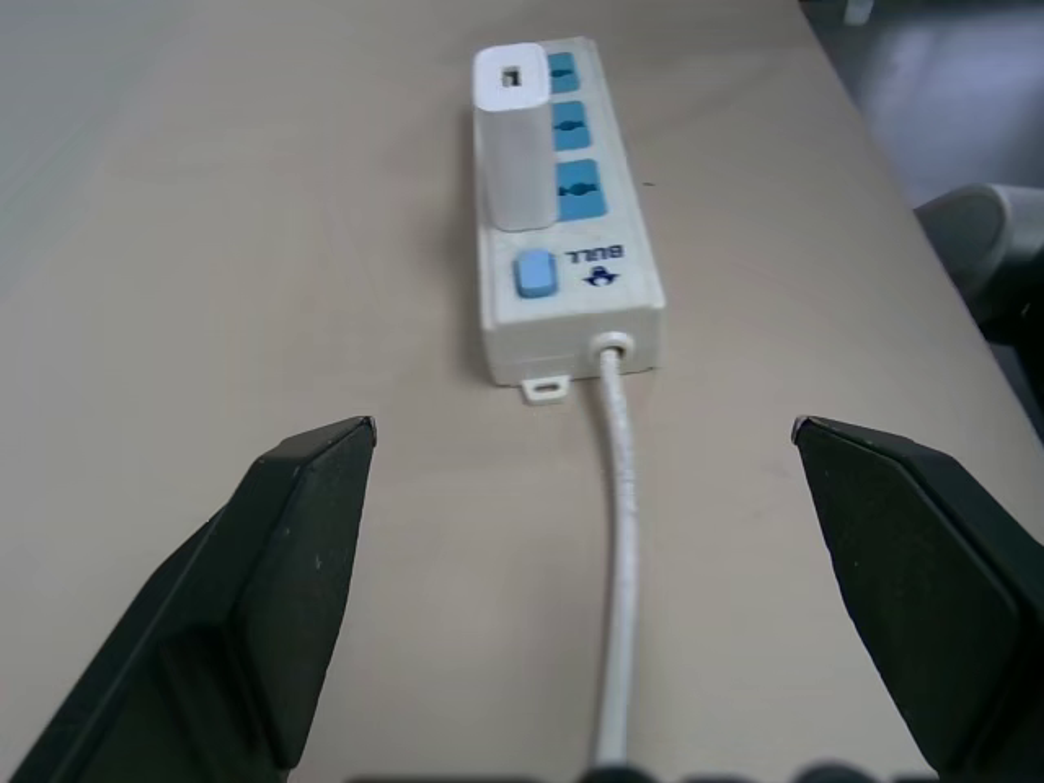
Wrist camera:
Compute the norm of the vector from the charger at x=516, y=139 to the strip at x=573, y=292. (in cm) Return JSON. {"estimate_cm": 4.9}
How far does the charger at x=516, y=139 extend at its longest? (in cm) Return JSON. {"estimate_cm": 5.8}
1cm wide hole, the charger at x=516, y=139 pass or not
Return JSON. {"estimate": false}
